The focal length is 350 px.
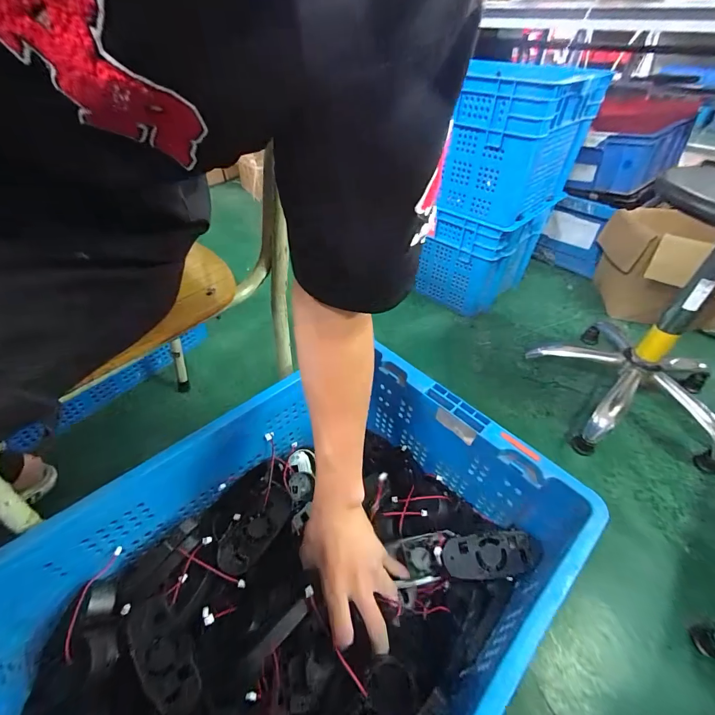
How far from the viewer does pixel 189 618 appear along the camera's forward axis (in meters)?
0.403

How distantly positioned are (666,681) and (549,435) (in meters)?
0.427

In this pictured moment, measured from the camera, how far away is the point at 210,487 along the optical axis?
49.2 cm

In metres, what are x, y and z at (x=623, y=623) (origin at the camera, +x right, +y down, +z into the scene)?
(0.414, 0.414, 0.542)

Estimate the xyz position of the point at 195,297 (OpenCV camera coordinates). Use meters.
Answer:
(-0.193, -0.072, 0.417)

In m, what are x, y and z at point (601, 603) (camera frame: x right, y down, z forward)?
(0.396, 0.398, 0.565)

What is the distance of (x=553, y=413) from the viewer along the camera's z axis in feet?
2.737

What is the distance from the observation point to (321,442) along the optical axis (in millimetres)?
362

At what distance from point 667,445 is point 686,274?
0.426 m

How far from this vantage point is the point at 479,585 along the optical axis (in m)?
0.426

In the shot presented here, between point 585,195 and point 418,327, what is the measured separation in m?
0.772

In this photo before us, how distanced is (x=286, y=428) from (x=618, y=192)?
1312 mm

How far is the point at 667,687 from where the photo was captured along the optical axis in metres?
0.482

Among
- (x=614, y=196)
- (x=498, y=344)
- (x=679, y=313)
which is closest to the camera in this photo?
(x=679, y=313)

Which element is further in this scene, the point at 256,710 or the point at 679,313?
the point at 679,313

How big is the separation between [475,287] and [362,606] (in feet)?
3.071

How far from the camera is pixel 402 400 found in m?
0.532

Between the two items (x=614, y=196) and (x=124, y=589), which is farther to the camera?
(x=614, y=196)

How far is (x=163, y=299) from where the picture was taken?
410mm

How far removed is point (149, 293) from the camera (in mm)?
398

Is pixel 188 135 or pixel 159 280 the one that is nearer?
pixel 188 135

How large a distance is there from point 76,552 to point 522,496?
52.5cm

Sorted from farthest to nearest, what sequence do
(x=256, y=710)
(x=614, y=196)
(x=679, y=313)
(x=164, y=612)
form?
(x=614, y=196) → (x=679, y=313) → (x=164, y=612) → (x=256, y=710)
